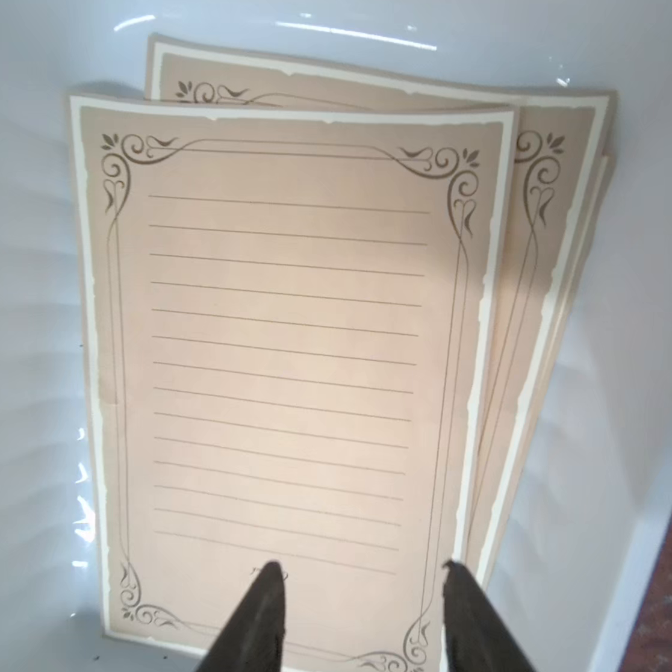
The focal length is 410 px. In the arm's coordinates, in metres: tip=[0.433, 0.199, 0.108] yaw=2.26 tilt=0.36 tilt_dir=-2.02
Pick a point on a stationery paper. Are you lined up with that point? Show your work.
Stationery paper: at (200, 76)
Going straight down, the gripper lands at: (396, 438)
Offset right in the picture ≈ -0.084 m
Offset up in the picture ≈ 0.146 m
Picture right, in the arm's axes = (cos(yaw), sin(yaw)) = (cos(2.26), sin(2.26)) = (-0.636, 0.772)
Picture up, in the arm's axes = (-sin(yaw), cos(yaw)) = (-0.772, -0.636)
Move = offset right · picture right + offset up · picture up = -0.084 · (-0.636, 0.772) + 0.146 · (-0.772, -0.636) = (-0.059, -0.158) m
New position = tip + move = (0.433, 0.199) + (-0.059, -0.158) = (0.374, 0.041) m
Length of the move = √((-0.059)² + (-0.158)²) = 0.169 m
Lined up (within 0.02 m)? 0.169 ≥ 0.02, so no
